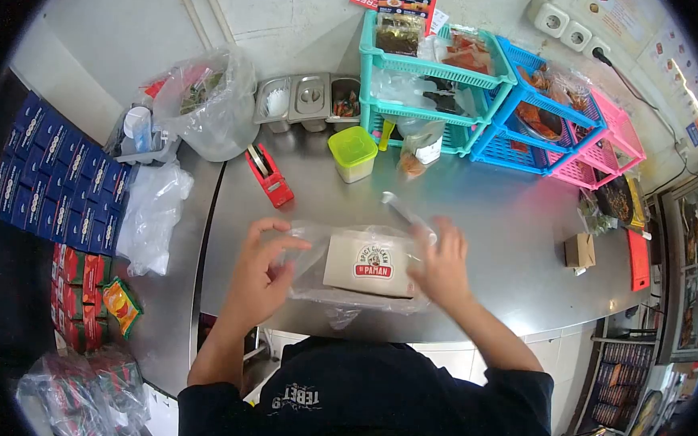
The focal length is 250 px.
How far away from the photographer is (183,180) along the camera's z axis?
1.955 feet

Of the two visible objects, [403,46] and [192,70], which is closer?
[403,46]

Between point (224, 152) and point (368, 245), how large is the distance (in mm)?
459

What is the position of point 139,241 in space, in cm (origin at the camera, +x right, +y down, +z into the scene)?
(-59.9, 6.1, 51.3)

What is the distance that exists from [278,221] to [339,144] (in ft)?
1.029

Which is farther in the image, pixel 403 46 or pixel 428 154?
pixel 428 154

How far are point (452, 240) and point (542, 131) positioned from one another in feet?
1.296

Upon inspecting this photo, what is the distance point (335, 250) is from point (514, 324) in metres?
0.594

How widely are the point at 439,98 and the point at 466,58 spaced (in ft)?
0.495

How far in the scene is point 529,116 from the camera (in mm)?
486

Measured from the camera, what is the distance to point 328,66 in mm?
604

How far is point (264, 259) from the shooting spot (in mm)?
251

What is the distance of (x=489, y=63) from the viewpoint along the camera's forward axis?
378 mm

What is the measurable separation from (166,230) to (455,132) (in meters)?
0.872

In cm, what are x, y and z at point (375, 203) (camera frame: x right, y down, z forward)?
(6.9, -3.9, 65.2)

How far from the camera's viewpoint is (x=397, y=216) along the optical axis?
23.30 inches

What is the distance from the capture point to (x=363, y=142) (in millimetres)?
545

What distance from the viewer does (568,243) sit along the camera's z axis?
0.538m

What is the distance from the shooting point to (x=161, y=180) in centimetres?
57.7

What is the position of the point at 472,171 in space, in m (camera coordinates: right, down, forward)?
(0.365, -0.140, 0.664)
